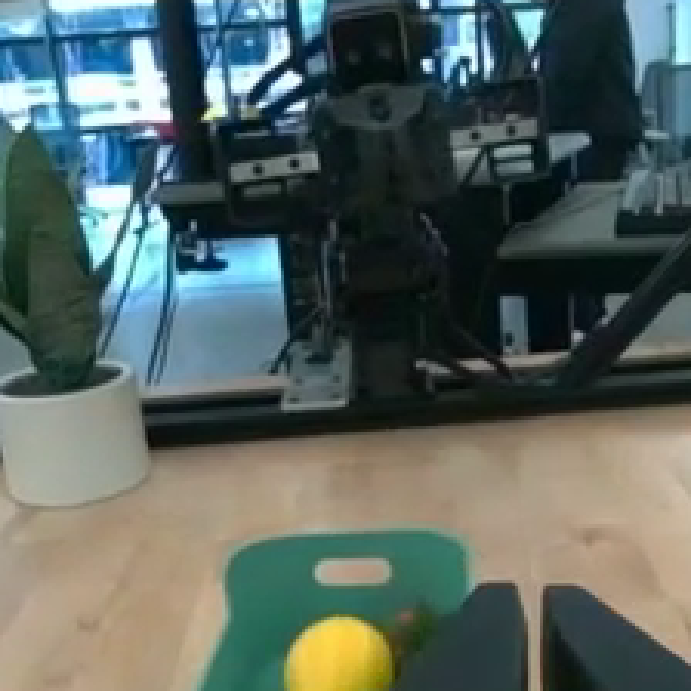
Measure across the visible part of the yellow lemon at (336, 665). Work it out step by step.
True size ≈ 4.1 cm
Opposite edges: (288, 690), (384, 642)
Size in pixels = √((384 - 288)² + (690 - 642)²) = 107 px
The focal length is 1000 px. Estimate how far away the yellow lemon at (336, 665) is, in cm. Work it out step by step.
Distance from the camera = focal length × true size / size in pixels = 1000 × 4.1 / 107 = 38.3 cm
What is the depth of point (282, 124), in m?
0.586
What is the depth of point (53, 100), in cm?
425.4
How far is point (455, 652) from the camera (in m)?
0.087
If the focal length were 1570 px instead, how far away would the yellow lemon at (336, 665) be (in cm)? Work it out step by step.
Distance from the camera = focal length × true size / size in pixels = 1570 × 4.1 / 107 = 60.2 cm
